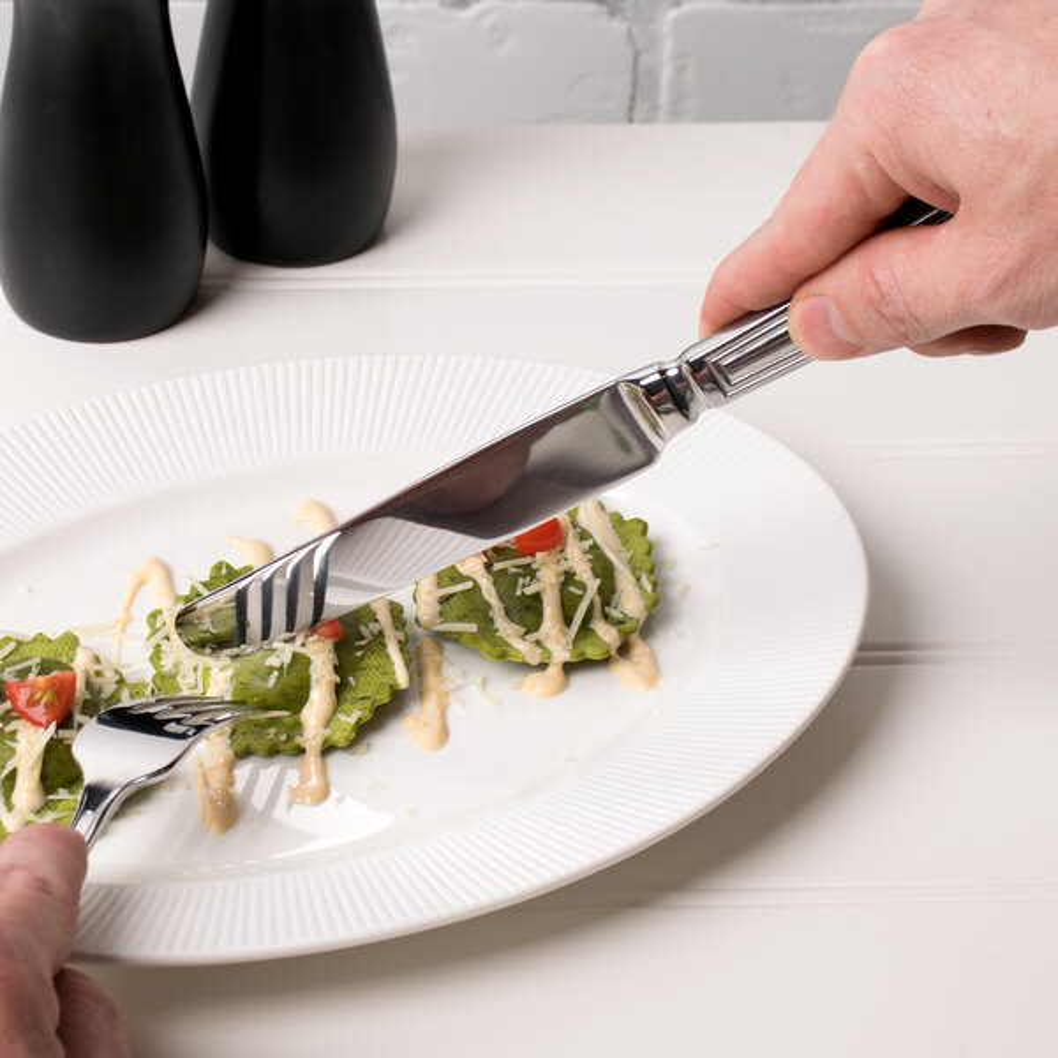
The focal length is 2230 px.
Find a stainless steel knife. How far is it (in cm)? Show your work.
Position in the image: (499, 484)
Endpoints: (187, 642), (944, 219)
Size in pixels = sqrt((944 - 187)^2 + (642 - 219)^2) = 867 px
Real size ≈ 20.9 cm
Distance = focal length * real size / size in pixels = 2230 * 20.9 / 867 = 53.8 cm
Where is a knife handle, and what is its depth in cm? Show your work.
Position in the image: (766, 337)
Endpoints: (692, 397), (942, 210)
Size in pixels = sqrt((942 - 692)^2 + (397 - 210)^2) = 312 px
Real size ≈ 7.5 cm
Distance = focal length * real size / size in pixels = 2230 * 7.5 / 312 = 53.6 cm
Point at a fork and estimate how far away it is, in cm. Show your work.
Position in the image: (141, 748)
Endpoints: (73, 820), (242, 702)
Size in pixels = sqrt((242 - 73)^2 + (820 - 702)^2) = 206 px
Real size ≈ 4.8 cm
Distance = focal length * real size / size in pixels = 2230 * 4.8 / 206 = 52.0 cm
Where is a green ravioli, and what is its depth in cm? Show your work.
Position in the image: (291, 676)
Endpoints: (154, 670), (397, 681)
Size in pixels = sqrt((397 - 154)^2 + (681 - 670)^2) = 243 px
Real size ≈ 6.0 cm
Distance = focal length * real size / size in pixels = 2230 * 6.0 / 243 = 55.1 cm
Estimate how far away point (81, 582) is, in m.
0.603
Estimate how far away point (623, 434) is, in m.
0.538
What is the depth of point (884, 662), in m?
0.580
